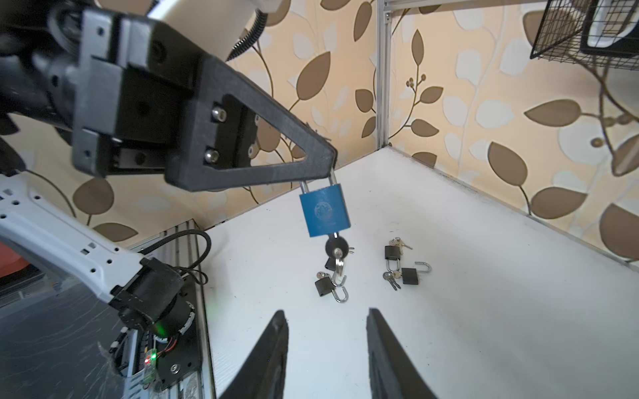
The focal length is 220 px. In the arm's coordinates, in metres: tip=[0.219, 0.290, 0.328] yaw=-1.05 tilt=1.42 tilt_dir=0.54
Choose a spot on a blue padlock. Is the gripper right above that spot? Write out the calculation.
Blue padlock: at (324, 210)
Going straight down, the gripper lands: below the image
Error right in the image ≈ 0.002 m
Error up in the image ≈ 0.050 m
Image right, in the arm's axes = (cos(yaw), sin(yaw)) = (cos(-1.05), sin(-1.05)) = (0.498, -0.867)
Image up, in the arm's axes = (-sin(yaw), cos(yaw)) = (0.867, 0.498)
Move = error right × image right + error up × image up = 0.002 × (0.498, -0.867) + 0.050 × (0.867, 0.498) = (0.044, 0.023) m
Goal = tip + move = (0.219, 0.290) + (0.044, 0.023) = (0.263, 0.313) m
Distance to move = √(0.044² + 0.023²) = 0.050 m
Lined up (within 0.02 m)? 0.050 ≥ 0.02, so no
